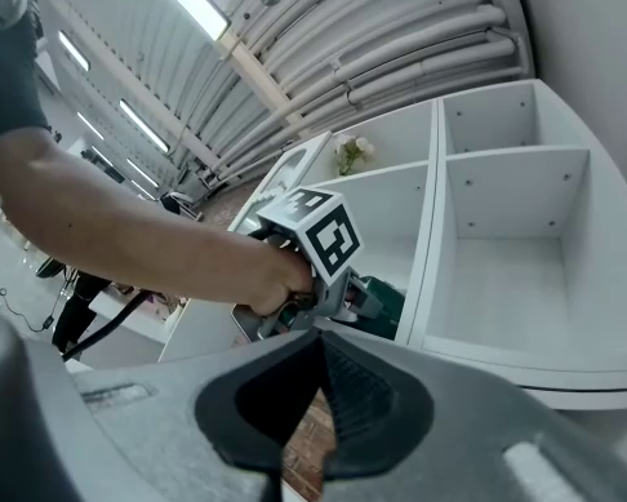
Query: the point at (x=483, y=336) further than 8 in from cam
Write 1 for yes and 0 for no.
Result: 1
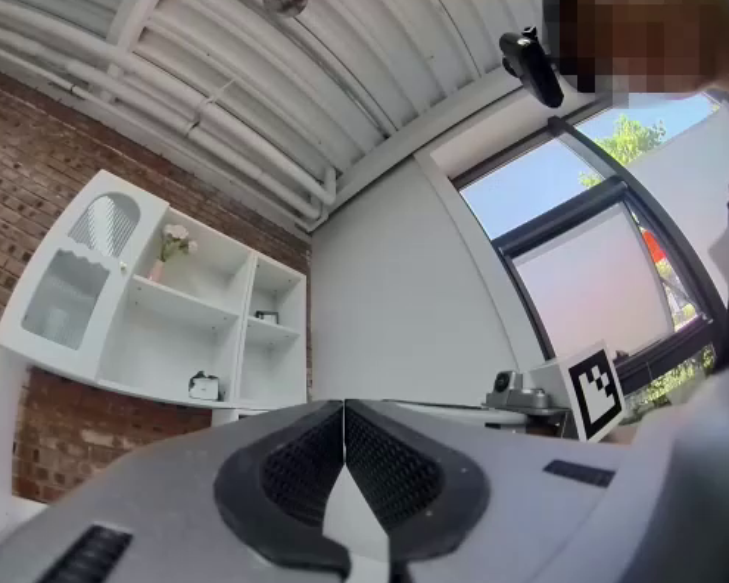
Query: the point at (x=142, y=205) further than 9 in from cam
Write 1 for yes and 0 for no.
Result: 1
